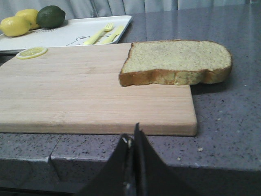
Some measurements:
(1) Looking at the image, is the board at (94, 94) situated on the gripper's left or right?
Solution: left
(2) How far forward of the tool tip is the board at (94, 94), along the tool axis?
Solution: approximately 0.133 m
